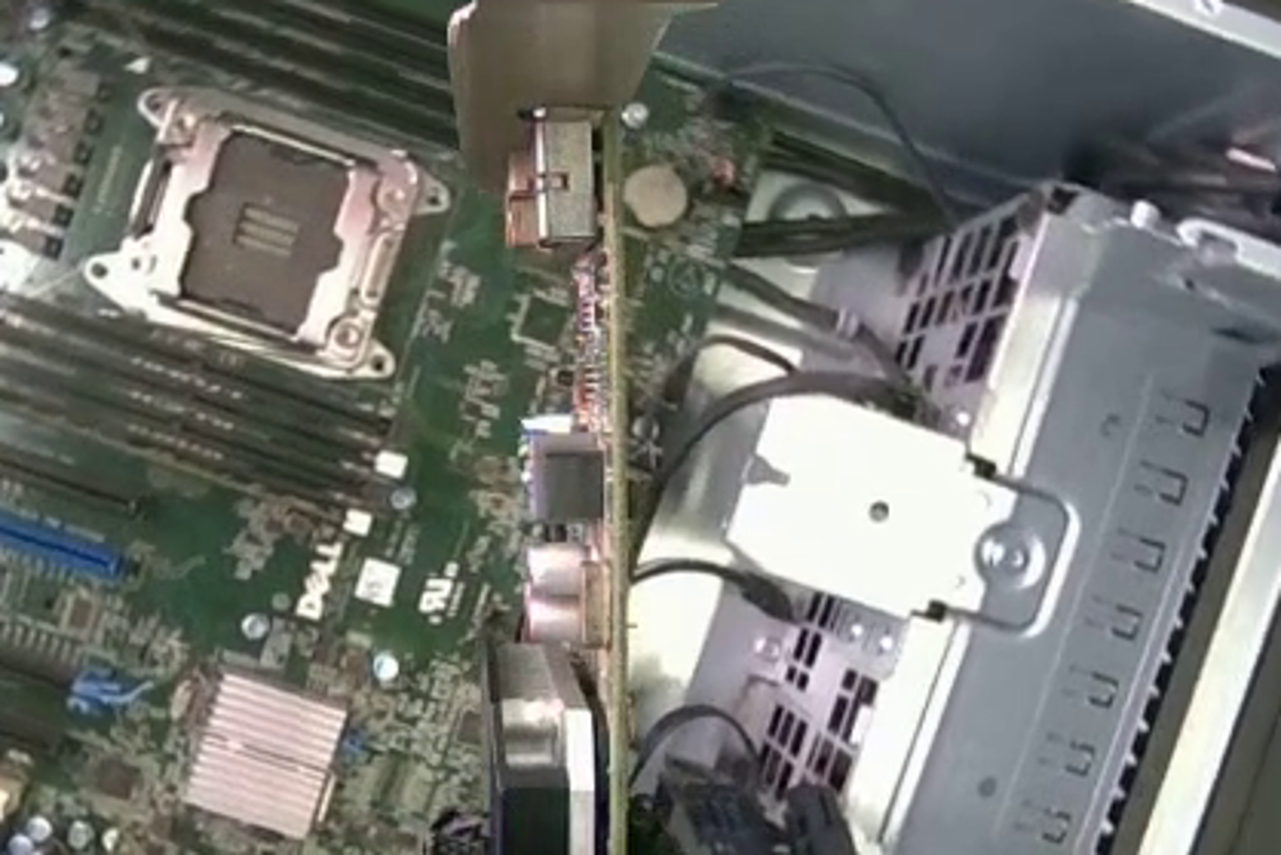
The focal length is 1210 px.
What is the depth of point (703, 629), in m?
0.407
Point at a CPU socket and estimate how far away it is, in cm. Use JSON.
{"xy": [268, 225], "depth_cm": 38.3}
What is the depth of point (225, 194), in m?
0.382
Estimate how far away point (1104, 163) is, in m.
0.333
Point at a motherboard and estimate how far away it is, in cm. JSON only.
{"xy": [133, 507], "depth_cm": 38.3}
